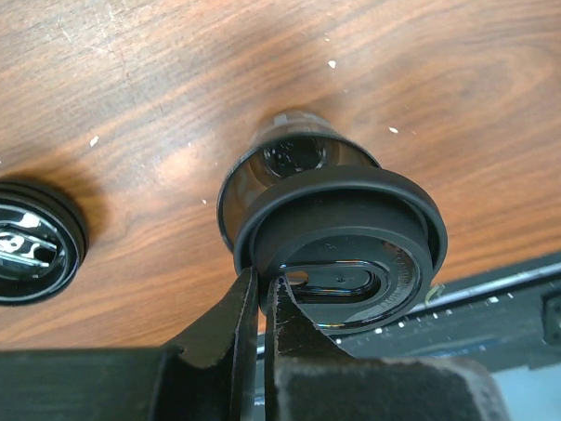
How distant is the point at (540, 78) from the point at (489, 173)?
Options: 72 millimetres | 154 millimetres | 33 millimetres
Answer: 72 millimetres
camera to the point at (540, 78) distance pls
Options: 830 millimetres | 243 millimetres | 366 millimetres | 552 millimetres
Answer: 243 millimetres
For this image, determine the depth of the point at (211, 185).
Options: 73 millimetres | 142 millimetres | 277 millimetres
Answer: 277 millimetres
